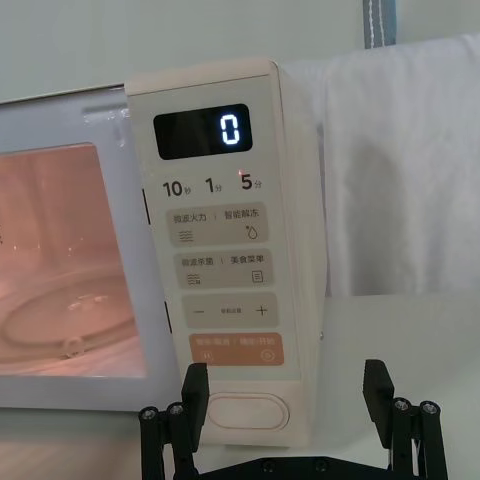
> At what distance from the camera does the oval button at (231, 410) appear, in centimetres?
The oval button at (231, 410) lies at roughly 25.6 cm from the camera.
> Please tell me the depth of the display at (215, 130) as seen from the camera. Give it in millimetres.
In this image, the depth of the display at (215, 130) is roughly 205 mm.
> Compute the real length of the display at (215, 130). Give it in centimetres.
The estimated length of the display at (215, 130) is 5.2 cm.
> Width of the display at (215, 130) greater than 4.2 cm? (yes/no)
no
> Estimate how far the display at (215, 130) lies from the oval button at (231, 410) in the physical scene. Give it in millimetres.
Between the oval button at (231, 410) and the display at (215, 130), the distance is 175 mm.
